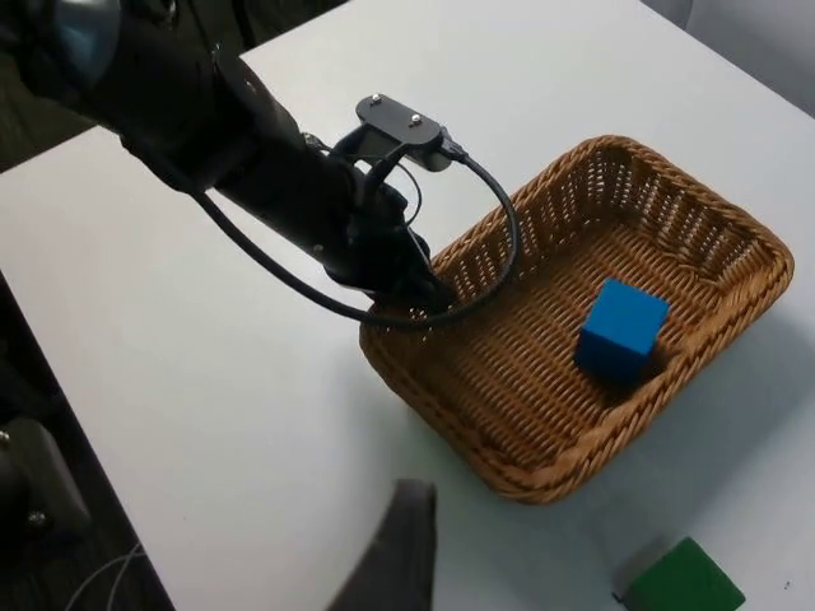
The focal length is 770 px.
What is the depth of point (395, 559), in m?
0.091
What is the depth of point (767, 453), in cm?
57.2
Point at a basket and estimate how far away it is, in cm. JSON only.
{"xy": [511, 382], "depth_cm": 60.5}
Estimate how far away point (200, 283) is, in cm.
68.6
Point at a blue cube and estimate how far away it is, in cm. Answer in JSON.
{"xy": [623, 330], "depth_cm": 55.9}
